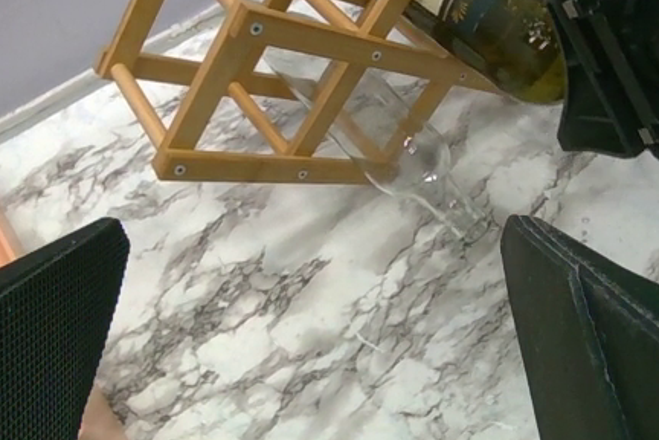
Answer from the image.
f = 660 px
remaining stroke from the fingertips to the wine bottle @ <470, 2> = 265mm
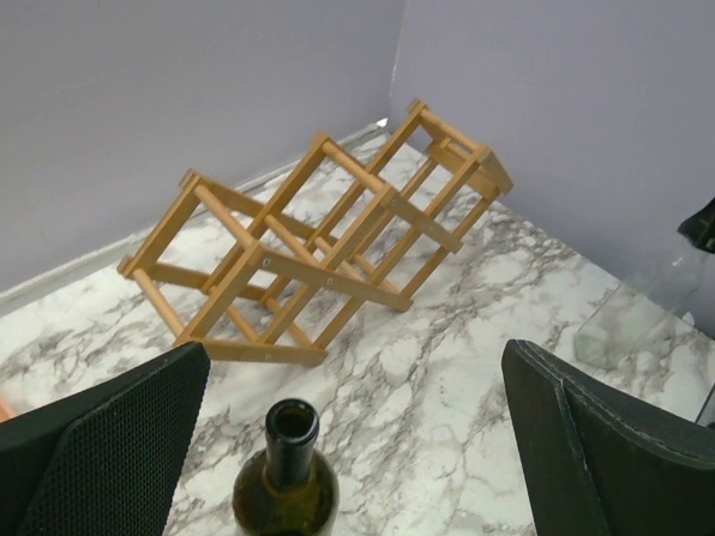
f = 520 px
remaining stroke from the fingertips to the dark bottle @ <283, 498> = 27mm
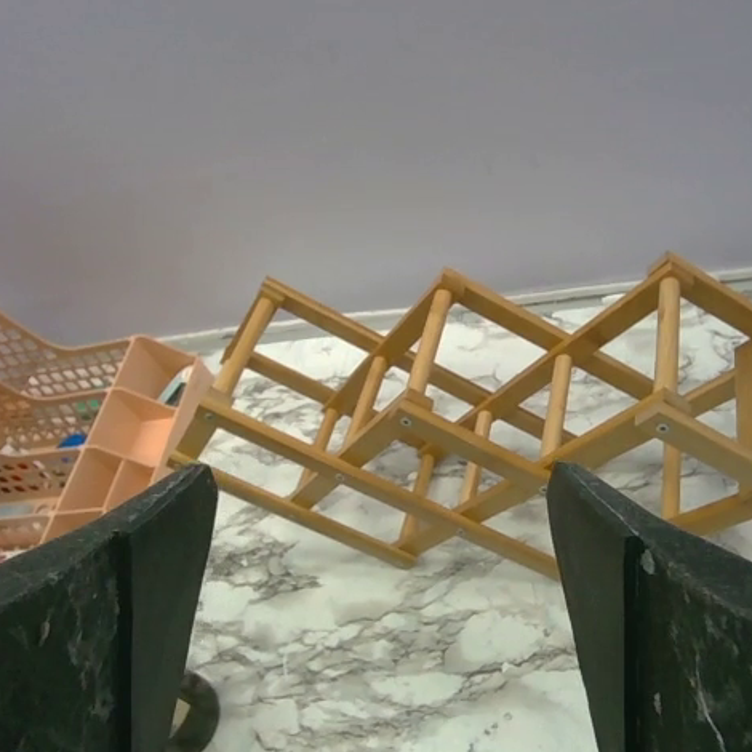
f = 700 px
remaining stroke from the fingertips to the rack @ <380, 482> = 196mm
